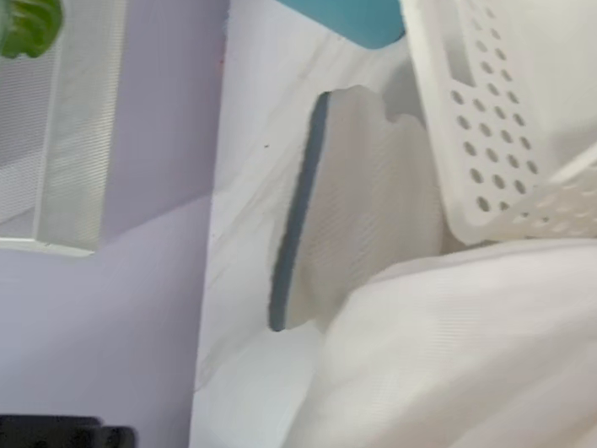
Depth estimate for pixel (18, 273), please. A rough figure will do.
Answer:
754 millimeters
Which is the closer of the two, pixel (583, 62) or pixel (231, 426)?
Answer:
Pixel (583, 62)
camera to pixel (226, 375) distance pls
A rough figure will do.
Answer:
686 millimeters
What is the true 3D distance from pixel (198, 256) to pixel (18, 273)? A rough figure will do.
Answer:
193 millimeters
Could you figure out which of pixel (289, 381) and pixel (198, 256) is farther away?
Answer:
Pixel (198, 256)
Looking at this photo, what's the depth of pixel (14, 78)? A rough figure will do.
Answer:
740 millimeters
